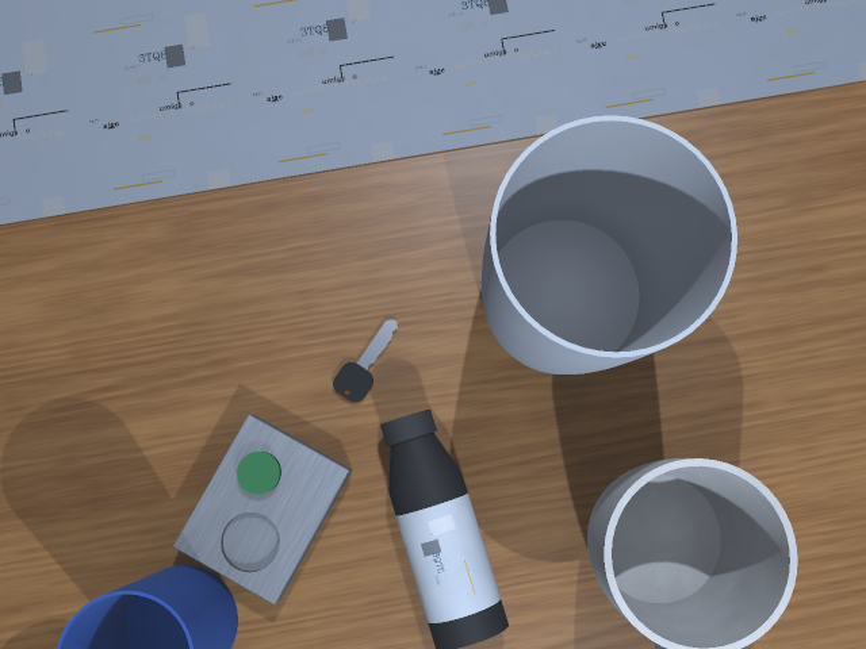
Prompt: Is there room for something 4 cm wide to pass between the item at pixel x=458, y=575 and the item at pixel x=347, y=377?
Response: No.

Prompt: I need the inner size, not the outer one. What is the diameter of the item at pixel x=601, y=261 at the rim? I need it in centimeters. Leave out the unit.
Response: 10

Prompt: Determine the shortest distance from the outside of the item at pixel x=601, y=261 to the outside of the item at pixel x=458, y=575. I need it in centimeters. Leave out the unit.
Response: 6

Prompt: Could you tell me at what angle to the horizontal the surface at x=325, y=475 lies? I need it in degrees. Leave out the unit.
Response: 0

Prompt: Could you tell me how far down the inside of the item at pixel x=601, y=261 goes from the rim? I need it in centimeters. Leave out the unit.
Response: 16

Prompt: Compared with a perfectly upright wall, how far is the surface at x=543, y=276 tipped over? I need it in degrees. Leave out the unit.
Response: 90

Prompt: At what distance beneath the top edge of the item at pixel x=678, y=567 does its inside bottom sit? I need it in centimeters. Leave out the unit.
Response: 9

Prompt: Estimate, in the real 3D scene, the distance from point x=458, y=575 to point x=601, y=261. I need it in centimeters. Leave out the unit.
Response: 20

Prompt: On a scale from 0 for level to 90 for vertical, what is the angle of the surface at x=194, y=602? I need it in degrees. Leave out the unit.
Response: 90

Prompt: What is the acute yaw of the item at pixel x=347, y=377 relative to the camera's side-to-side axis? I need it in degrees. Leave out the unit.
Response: 56

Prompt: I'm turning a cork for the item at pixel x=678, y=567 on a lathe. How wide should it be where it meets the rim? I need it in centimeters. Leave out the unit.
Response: 9

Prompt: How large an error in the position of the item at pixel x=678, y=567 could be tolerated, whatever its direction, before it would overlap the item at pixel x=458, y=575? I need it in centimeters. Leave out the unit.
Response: 5

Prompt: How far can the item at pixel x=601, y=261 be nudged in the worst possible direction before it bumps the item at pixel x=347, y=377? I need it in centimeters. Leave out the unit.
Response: 5

